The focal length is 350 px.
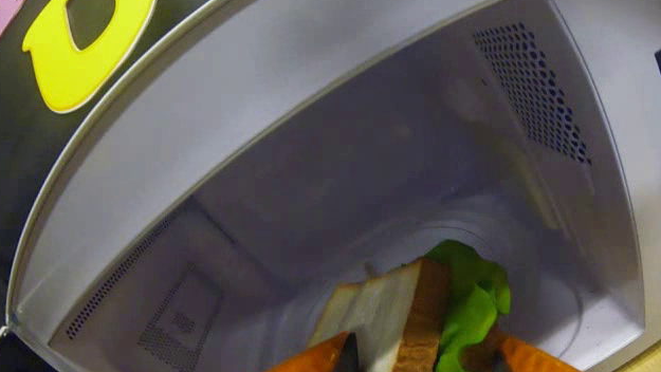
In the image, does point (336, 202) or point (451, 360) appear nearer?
point (451, 360)

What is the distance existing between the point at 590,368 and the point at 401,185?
267mm

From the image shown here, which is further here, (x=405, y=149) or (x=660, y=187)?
(x=405, y=149)

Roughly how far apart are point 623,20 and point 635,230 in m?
0.076

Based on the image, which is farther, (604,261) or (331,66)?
(604,261)

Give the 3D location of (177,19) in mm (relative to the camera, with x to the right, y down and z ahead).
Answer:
(-214, -239, 362)

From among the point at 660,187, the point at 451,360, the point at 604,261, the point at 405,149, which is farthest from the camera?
the point at 405,149

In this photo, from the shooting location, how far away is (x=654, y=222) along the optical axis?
0.072 m

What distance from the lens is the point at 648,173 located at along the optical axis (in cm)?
6.6

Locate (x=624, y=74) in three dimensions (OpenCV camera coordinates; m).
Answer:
(0.070, -0.033, 0.056)

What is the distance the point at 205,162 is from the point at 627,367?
227 millimetres

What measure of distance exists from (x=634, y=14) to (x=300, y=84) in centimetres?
8.4

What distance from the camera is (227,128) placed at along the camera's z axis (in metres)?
0.073

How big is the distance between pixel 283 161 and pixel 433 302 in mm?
293

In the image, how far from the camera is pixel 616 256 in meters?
0.100

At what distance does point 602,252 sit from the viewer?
113 mm

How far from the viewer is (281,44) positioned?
64 mm

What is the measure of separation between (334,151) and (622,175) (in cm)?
30.3

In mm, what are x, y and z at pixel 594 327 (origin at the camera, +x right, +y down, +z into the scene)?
(126, 82, 116)

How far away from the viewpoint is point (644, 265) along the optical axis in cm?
8.0

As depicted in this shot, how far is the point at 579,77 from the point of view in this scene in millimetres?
65

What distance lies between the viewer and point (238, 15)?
0.204 ft

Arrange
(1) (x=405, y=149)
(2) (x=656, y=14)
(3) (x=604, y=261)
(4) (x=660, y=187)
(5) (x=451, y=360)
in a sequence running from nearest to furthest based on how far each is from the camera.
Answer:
(2) (x=656, y=14), (4) (x=660, y=187), (5) (x=451, y=360), (3) (x=604, y=261), (1) (x=405, y=149)
